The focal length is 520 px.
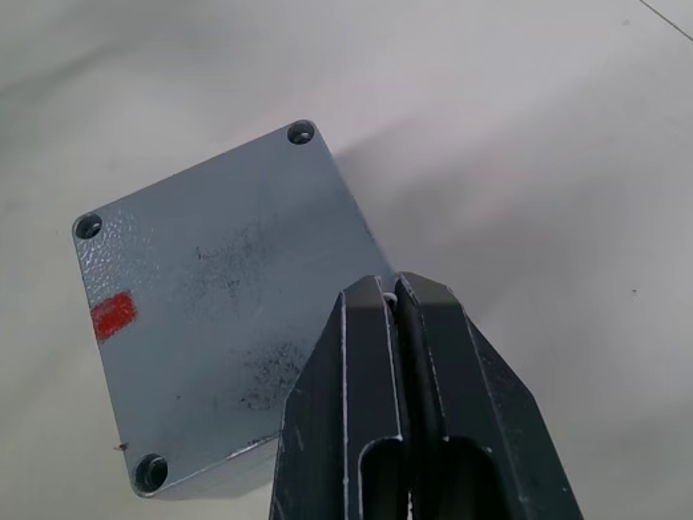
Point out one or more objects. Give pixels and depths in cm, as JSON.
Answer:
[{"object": "lid", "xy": [216, 298], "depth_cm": 11.9}]

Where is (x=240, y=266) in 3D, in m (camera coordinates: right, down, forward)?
(-0.025, 0.002, 0.122)

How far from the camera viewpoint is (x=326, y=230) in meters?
0.124

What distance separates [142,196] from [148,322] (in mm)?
36

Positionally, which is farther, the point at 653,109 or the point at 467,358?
the point at 653,109

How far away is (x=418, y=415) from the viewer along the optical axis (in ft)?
0.219

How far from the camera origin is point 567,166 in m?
0.169

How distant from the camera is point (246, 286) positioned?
11.9 centimetres

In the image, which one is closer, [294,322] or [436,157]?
[294,322]

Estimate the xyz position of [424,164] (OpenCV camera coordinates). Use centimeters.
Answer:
(2.7, -3.3, 17.9)

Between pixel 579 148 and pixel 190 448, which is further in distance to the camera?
pixel 579 148

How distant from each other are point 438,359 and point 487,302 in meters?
0.091

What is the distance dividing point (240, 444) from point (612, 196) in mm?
132

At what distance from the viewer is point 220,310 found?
0.385ft

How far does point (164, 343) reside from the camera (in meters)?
0.116

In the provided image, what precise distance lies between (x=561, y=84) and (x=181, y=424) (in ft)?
0.544

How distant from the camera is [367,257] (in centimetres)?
11.9

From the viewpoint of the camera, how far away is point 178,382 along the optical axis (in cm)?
11.2
